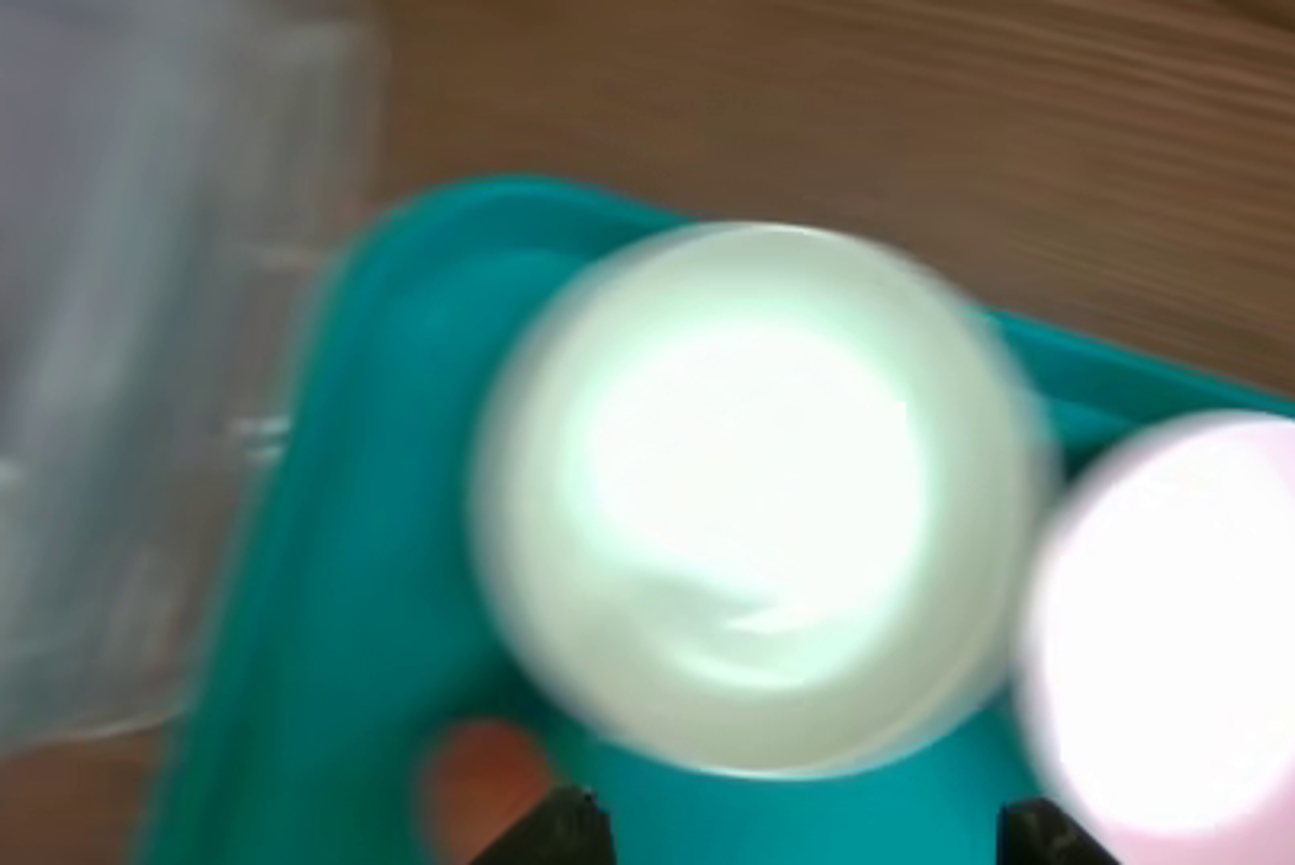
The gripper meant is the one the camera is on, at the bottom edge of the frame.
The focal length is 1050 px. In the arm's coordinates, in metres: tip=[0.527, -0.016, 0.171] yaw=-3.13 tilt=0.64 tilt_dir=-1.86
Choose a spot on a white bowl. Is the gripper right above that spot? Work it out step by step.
White bowl: pixel (763, 467)
Where the gripper would land: (669, 716)
Gap right in the image ≈ 0.021 m
Gap up in the image ≈ 0.055 m
Image right, in the arm's axes = (cos(yaw), sin(yaw)) = (cos(-3.13), sin(-3.13)) = (-1.000, -0.012)
Image up, in the arm's axes = (-sin(yaw), cos(yaw)) = (0.012, -1.000)
Move = gap right × image right + gap up × image up = 0.021 × (-1.000, -0.012) + 0.055 × (0.012, -1.000) = (-0.020, -0.055) m
New position = tip + move = (0.527, -0.016) + (-0.020, -0.055) = (0.507, -0.071) m
Distance to move = √((-0.020)² + (-0.055)²) = 0.059 m
Lined up (within 0.02 m)? 0.059 ≥ 0.02, so no
